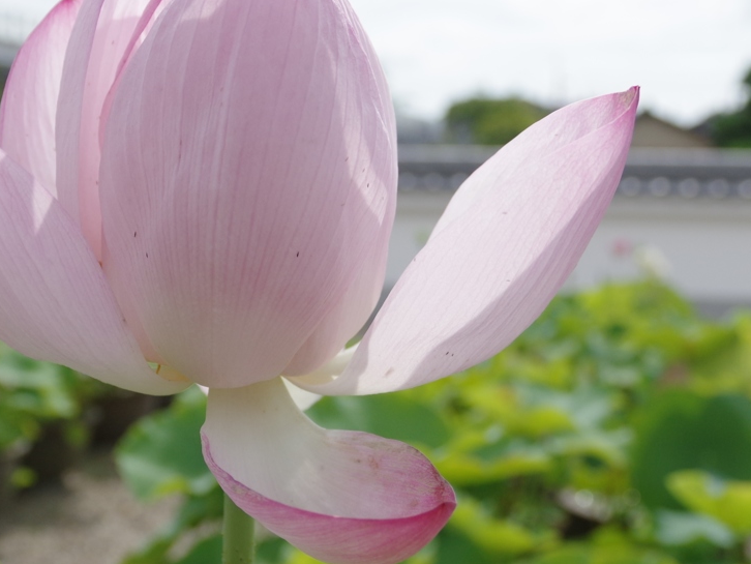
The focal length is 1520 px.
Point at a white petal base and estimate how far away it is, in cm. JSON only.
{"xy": [323, 479], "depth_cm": 40.2}
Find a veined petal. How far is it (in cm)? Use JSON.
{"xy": [249, 169], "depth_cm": 39.4}
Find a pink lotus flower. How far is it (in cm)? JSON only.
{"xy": [248, 227], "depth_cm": 39.9}
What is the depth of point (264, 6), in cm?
39.3
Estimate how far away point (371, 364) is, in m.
0.418
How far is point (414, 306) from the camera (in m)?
0.411
